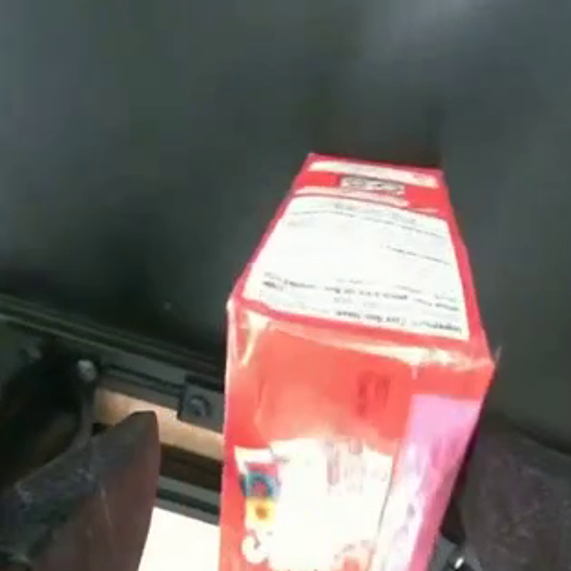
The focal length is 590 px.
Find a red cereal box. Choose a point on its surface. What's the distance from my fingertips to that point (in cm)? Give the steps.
Where the fingertips would meet: pixel (306, 437), depth ≈ 11.0 cm
Red cereal box: pixel (365, 394), depth ≈ 8.5 cm
Forward = object depth − fingertip depth = 8.5 − 11.0 = -2.5 cm
Right of the fingertips ≈ 0.6 cm
Down from the fingertips ≈ -1.0 cm
Distance = √(forward² + right² + down²) = √((-2.5)² + 0.6² + (-1.0)²) = 2.8 cm
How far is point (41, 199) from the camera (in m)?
0.206
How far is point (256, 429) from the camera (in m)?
0.091
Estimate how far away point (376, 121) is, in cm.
18.2
